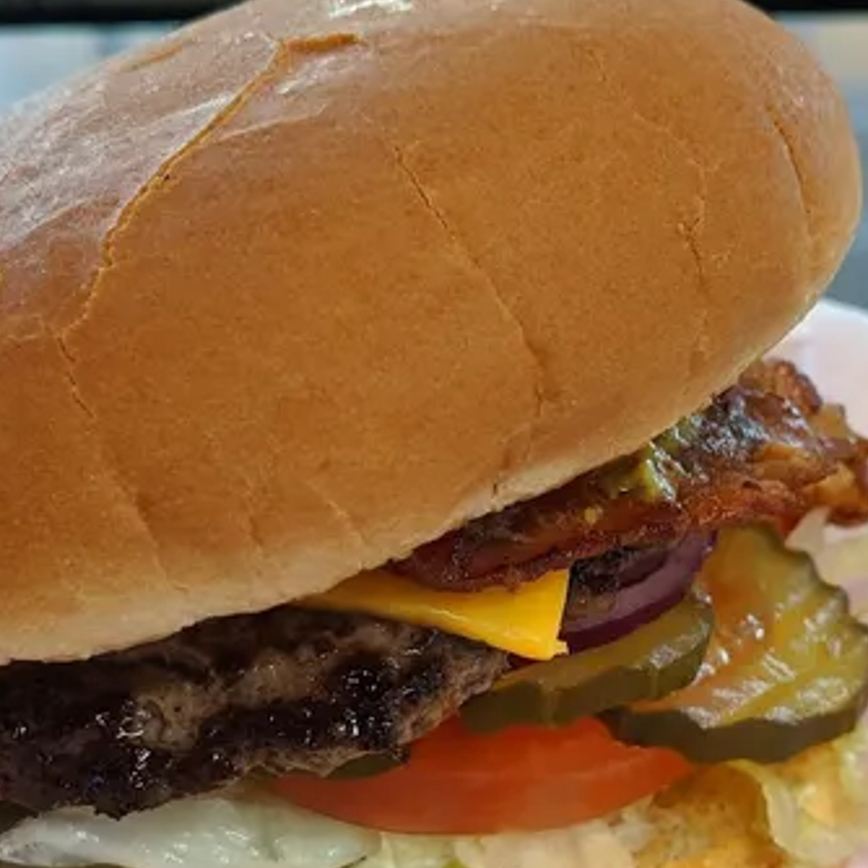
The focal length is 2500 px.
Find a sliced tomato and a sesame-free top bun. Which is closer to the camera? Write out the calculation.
Sliced tomato: at (495, 783), depth ≈ 27.4 cm
Sesame-free top bun: at (248, 307), depth ≈ 24.4 cm
Depths: 24.4 < 27.4
Answer: sesame-free top bun
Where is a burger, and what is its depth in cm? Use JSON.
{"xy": [318, 565], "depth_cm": 24.3}
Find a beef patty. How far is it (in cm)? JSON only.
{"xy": [107, 718], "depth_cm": 25.5}
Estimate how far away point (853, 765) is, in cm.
29.8
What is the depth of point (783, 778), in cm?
29.2
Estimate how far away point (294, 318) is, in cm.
24.4
